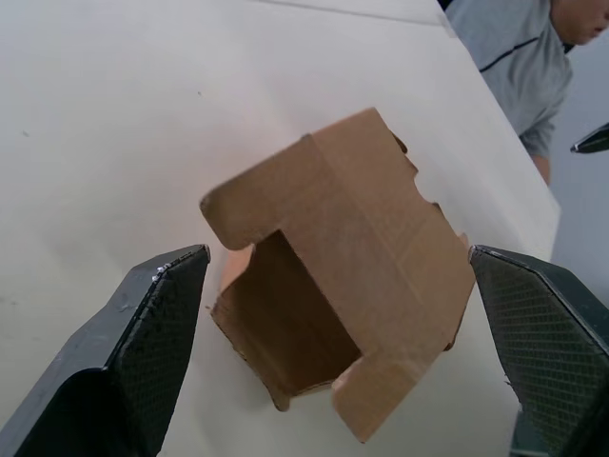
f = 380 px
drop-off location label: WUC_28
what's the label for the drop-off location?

WUC_28

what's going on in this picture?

an open, torn-looking cardboard box sits on a white surface between two dark gripper fingers, with part of a person in the top right corner.

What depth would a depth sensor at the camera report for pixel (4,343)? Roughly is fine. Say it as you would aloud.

ten centimetres

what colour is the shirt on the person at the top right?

grey

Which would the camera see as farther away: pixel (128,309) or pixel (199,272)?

pixel (199,272)

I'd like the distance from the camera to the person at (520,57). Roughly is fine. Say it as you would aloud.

eighty-nine centimetres

